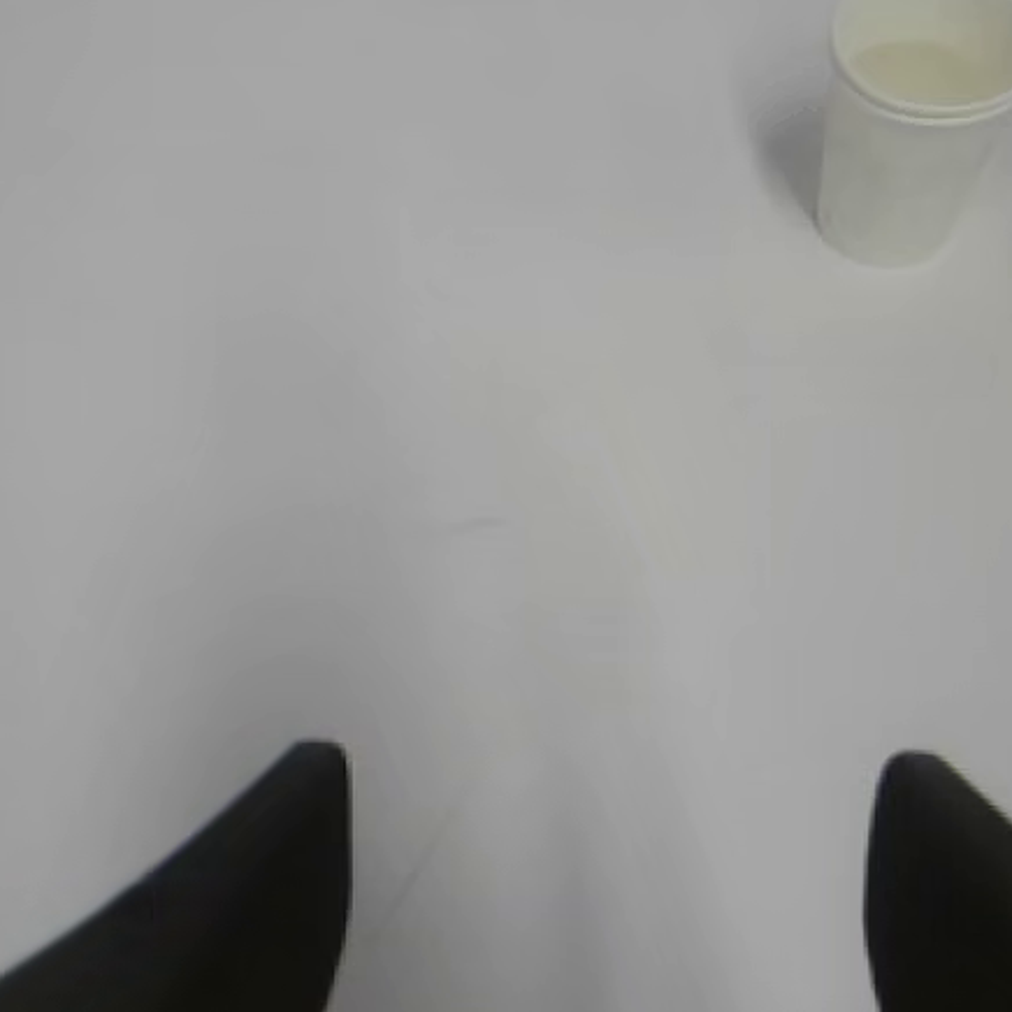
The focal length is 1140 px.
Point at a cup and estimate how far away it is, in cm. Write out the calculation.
Location: (924, 124)
Edge pixels: (825, 113), (999, 129)
Apparent size = √((999 − 825)² + (129 − 113)²) = 175 px
Real size ≈ 5.7 cm
Depth = focal length × real size / apparent size = 1140 × 5.7 / 175 = 37.1 cm
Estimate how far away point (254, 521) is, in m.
0.39
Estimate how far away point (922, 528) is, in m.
0.38
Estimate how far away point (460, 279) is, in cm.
43.9
